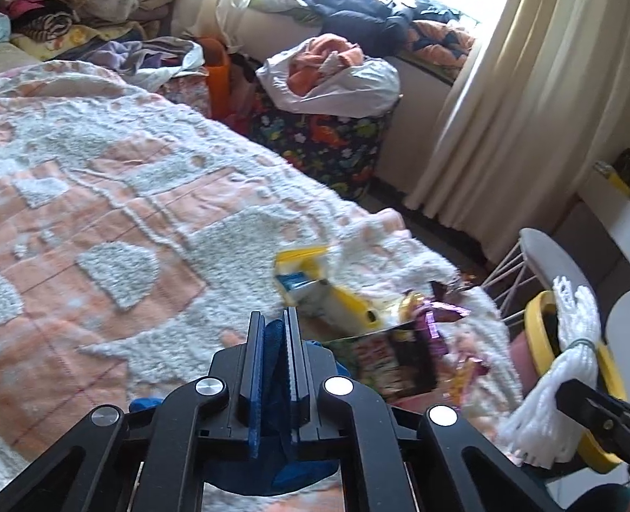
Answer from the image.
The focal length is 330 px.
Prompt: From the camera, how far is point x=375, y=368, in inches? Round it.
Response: It's 7 inches away.

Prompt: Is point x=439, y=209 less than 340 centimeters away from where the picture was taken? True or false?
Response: True.

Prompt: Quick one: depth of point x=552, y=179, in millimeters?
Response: Around 1058 millimeters.

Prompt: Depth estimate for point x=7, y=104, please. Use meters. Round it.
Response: Looks like 0.28 meters.

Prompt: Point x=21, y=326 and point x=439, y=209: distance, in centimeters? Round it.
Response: My estimate is 144 centimeters.

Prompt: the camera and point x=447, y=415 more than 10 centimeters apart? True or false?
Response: False.

